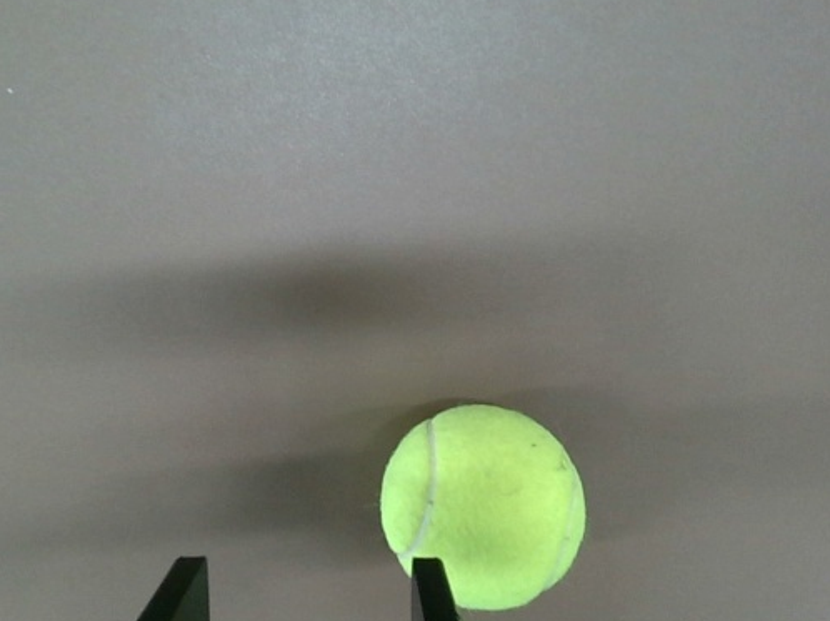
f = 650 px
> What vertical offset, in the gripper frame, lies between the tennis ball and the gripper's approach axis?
1.5 centimeters up
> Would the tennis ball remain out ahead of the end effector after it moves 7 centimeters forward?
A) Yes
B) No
B) No
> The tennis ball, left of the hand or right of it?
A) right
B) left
A) right
